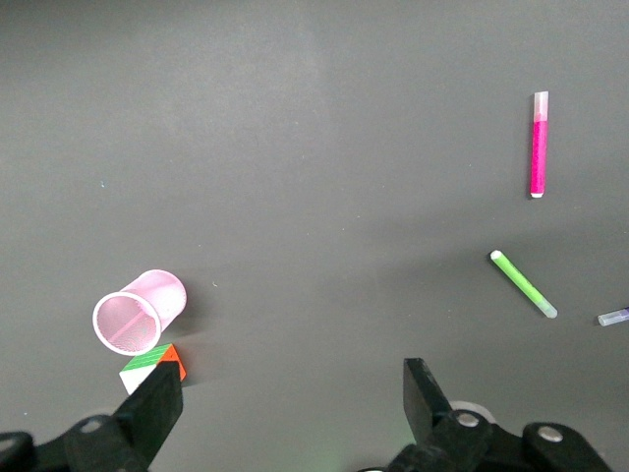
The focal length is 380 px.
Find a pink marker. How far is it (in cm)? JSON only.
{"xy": [541, 113], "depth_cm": 47.3}
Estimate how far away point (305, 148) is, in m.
0.511
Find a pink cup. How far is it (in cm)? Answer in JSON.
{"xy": [132, 317], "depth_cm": 54.5}
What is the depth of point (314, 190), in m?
0.525
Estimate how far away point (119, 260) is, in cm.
57.2
